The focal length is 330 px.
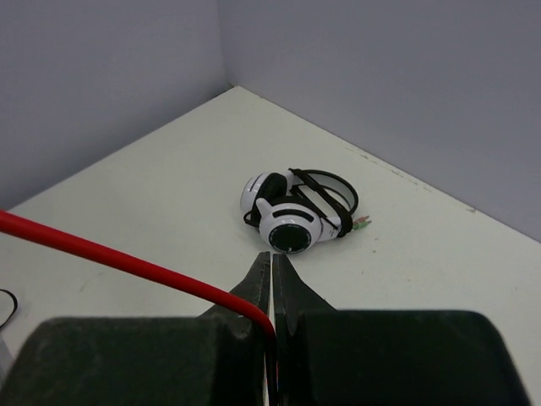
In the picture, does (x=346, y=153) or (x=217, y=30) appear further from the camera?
(x=217, y=30)

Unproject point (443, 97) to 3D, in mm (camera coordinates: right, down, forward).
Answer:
(277, -177, 541)

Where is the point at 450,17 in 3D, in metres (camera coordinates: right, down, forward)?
(0.250, -0.268, 0.469)

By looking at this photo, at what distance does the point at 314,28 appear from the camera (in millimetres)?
640

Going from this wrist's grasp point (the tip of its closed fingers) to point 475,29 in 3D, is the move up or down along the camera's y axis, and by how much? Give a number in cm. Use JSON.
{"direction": "up", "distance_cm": 26.7}

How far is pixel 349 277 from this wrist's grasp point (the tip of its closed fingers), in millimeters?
408

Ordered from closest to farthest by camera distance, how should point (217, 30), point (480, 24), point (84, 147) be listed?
1. point (480, 24)
2. point (84, 147)
3. point (217, 30)

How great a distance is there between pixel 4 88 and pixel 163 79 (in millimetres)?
312

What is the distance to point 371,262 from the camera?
546mm

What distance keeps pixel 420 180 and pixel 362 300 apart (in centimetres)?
29.9

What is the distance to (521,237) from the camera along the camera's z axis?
22.47 inches

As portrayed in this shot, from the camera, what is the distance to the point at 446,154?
59.5 cm

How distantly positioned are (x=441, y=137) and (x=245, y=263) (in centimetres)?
40.6

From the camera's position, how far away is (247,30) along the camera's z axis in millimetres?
769

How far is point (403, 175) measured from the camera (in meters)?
0.674

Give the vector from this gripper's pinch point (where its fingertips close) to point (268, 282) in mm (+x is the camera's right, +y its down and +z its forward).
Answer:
(0, 1, -43)

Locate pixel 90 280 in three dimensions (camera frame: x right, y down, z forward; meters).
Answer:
(-0.298, 0.121, 0.534)

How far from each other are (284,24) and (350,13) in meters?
0.165

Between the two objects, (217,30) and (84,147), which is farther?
(217,30)

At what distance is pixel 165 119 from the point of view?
0.846 meters

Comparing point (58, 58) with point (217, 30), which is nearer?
point (58, 58)

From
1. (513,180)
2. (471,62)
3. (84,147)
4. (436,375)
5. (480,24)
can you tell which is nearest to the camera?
(436,375)

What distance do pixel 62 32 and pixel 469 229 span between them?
2.647 feet

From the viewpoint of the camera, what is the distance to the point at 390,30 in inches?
21.27

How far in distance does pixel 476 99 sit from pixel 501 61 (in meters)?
0.063

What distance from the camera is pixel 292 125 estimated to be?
0.788 metres

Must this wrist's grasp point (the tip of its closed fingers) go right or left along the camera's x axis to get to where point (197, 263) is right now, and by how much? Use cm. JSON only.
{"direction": "left", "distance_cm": 12.6}
